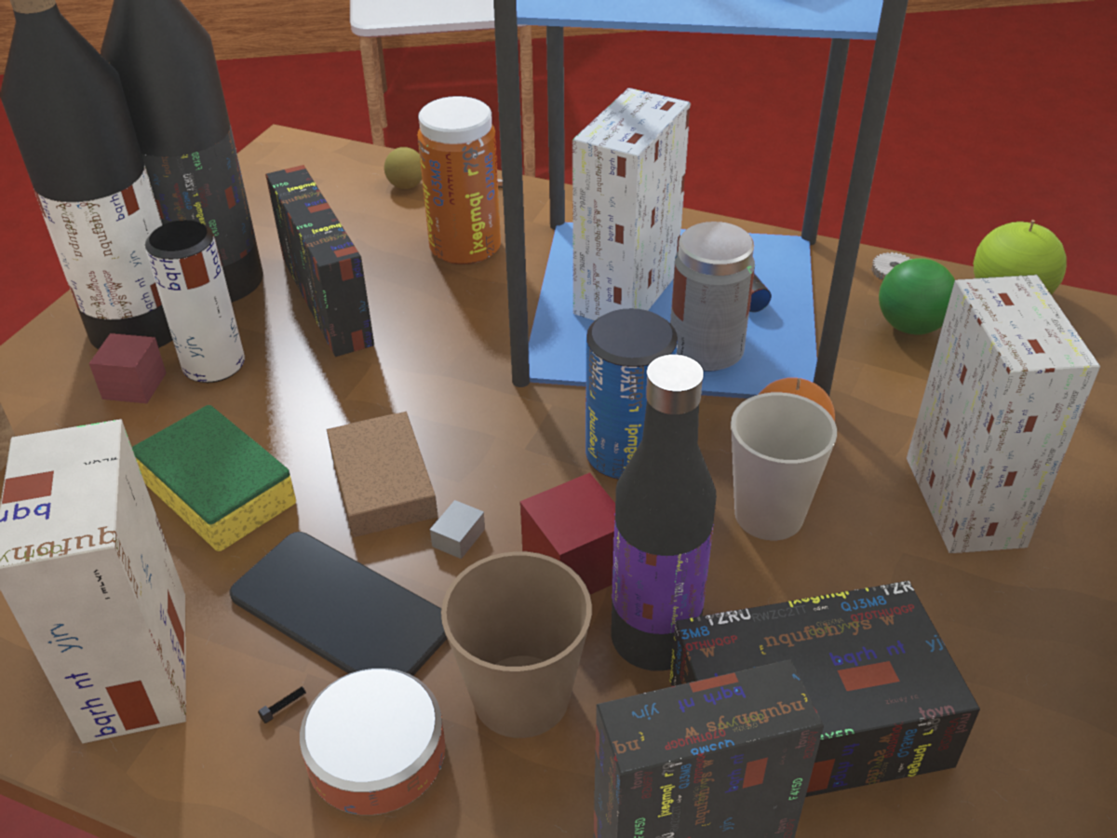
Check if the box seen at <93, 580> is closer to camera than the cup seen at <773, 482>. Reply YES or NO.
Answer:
YES
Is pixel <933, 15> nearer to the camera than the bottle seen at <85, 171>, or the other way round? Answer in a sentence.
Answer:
The nearer to the camera, of the bottle seen at <85, 171> and pixel <933, 15>, is the bottle seen at <85, 171>.
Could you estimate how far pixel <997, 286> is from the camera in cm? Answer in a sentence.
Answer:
Relative to the camera, pixel <997, 286> sits at a depth of 77.1 cm.
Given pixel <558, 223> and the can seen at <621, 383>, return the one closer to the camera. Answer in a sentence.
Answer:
When pixel <558, 223> and the can seen at <621, 383> are compared by distance to the camera, the closer is the can seen at <621, 383>.
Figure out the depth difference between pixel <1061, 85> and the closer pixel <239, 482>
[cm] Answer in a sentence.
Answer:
The distance from the camera to pixel <1061, 85> minus the distance to pixel <239, 482> comes out to 254.9 cm.
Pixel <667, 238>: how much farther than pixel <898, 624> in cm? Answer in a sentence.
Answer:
Behind pixel <898, 624>, at a greater camera distance, sits pixel <667, 238>, by 32.2 cm.
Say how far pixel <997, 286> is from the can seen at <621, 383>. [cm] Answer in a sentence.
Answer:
The Euclidean distance from pixel <997, 286> to the can seen at <621, 383> measures 26.4 cm.
